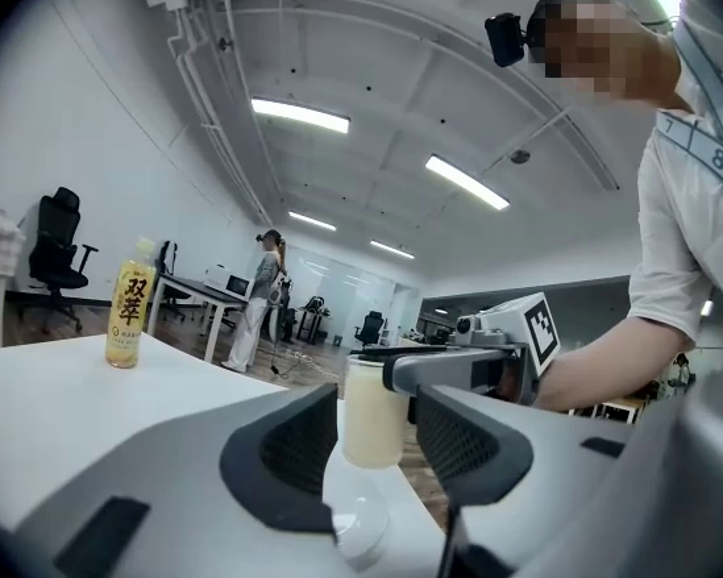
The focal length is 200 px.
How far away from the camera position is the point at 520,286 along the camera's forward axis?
9.540ft

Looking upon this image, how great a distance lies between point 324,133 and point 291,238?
325.4cm

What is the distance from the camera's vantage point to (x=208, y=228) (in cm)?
342.3

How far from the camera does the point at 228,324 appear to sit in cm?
329.3

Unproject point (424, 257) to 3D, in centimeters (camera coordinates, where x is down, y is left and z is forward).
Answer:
(-99.5, -195.5, 595.6)

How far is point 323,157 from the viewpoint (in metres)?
3.55

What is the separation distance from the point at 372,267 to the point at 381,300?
0.99m

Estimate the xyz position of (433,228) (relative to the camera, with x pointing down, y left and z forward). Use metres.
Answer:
(-1.587, -1.859, 4.844)

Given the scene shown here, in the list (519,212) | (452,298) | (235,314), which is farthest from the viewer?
(452,298)

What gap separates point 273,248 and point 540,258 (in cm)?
400.1

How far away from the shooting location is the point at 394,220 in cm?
513.0

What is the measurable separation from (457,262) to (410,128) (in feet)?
12.07

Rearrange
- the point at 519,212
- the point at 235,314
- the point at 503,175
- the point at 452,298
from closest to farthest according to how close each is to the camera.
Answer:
the point at 503,175 → the point at 519,212 → the point at 235,314 → the point at 452,298

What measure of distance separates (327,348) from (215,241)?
3471mm

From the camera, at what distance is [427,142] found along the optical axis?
2.51 metres

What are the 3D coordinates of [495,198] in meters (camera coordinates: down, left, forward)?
(-1.148, -1.647, 2.042)

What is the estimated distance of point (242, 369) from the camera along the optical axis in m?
1.96

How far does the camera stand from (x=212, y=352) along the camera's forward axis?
1523 mm

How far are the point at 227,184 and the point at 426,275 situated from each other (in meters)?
5.64

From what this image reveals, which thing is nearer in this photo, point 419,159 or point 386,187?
point 419,159

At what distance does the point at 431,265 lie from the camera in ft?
19.53

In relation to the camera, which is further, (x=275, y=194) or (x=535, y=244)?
(x=275, y=194)

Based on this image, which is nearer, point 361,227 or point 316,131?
point 316,131
